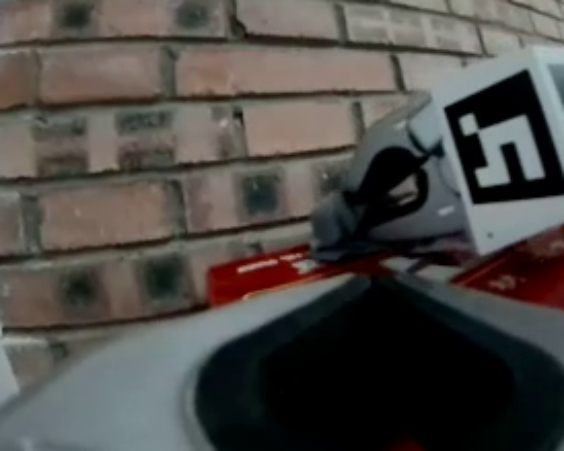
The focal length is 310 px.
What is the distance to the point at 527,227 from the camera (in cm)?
10.3

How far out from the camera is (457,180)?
0.13 m

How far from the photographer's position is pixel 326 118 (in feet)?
0.96

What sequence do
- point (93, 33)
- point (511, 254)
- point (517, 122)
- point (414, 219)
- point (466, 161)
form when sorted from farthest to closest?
1. point (93, 33)
2. point (414, 219)
3. point (511, 254)
4. point (466, 161)
5. point (517, 122)

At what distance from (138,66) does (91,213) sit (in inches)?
5.09

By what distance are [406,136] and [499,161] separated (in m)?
0.09

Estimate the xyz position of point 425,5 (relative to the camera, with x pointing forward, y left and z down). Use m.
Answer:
(0.310, -0.184, -0.287)

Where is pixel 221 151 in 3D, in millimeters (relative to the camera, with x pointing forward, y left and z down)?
(274, 55, -63)

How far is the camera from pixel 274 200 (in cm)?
29.0

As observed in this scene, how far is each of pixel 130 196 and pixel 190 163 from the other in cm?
5.7

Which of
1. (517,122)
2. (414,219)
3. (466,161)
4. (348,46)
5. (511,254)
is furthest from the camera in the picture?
(348,46)

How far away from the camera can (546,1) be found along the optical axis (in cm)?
38.6

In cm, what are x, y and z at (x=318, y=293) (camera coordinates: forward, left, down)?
(10.2, -1.1, 2.2)

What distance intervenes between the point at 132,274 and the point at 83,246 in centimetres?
4.6

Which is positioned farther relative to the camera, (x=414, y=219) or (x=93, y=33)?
(x=93, y=33)

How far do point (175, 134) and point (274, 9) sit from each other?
16.1 cm

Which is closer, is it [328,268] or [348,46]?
[328,268]

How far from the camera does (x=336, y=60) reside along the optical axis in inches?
11.39

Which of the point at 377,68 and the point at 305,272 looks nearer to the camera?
the point at 305,272

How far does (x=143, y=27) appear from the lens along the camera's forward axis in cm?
24.3

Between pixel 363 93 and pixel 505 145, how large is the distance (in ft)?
0.75

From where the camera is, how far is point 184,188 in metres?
0.27

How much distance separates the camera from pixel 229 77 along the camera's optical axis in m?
0.27
